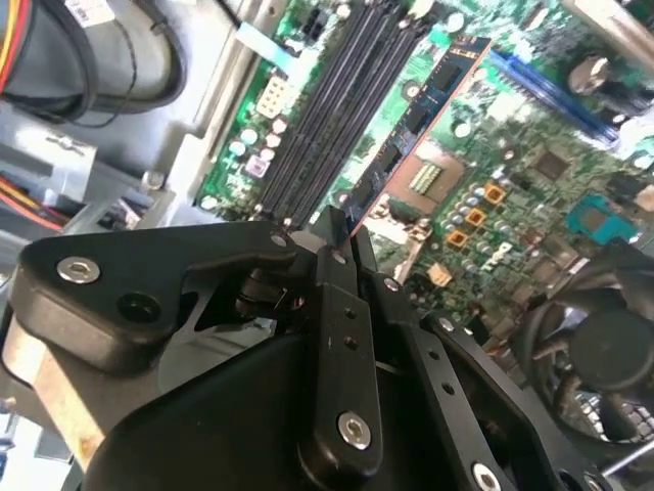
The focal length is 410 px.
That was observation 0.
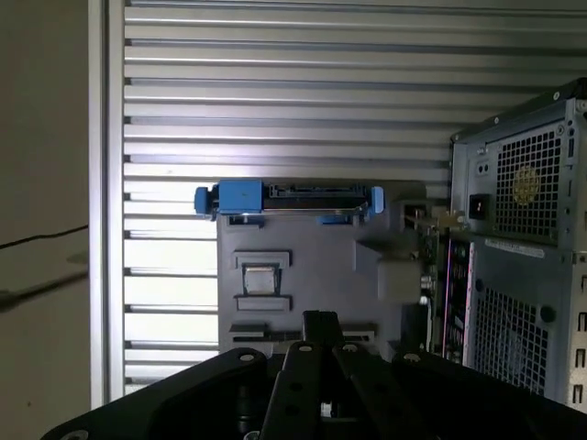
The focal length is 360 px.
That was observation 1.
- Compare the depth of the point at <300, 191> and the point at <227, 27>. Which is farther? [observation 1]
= point at <227, 27>
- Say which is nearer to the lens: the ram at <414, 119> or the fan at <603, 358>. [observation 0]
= ram
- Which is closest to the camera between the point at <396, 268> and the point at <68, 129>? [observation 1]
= point at <396, 268>
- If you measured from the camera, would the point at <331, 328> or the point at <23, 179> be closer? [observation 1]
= point at <331, 328>
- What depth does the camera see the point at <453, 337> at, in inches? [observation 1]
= 13.9
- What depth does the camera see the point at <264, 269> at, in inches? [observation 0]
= 4.1
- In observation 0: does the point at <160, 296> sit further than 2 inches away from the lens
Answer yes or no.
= Yes.
